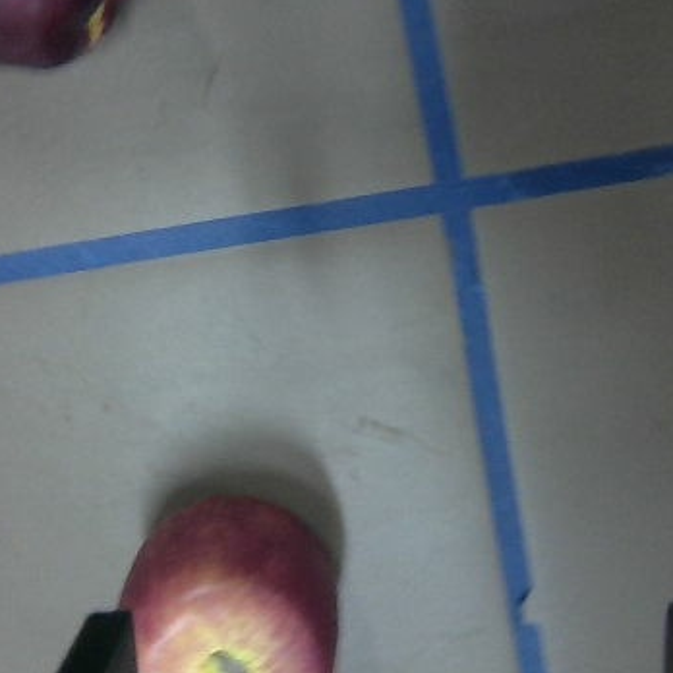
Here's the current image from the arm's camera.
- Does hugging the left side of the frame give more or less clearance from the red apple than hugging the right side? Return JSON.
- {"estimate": "less"}
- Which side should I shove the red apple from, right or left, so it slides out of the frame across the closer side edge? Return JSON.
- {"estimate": "right"}
